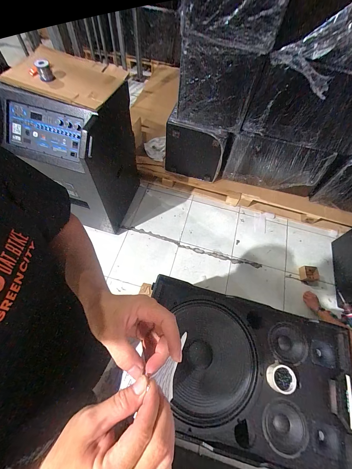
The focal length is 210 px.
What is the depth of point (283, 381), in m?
0.779
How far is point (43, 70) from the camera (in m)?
0.911
